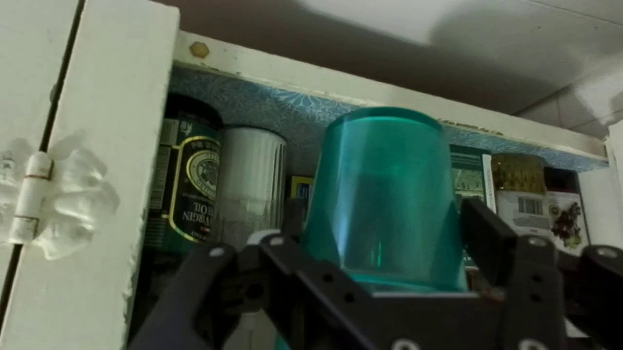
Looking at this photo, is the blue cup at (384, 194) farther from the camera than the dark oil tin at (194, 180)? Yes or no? No
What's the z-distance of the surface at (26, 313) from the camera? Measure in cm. Around 14.7 cm
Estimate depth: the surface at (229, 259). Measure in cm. Around 10.7 cm
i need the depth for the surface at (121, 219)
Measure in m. Around 0.168 m
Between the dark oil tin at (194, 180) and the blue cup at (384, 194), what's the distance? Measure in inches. Around 5.9 in
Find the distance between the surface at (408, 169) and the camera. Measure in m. Around 0.157 m
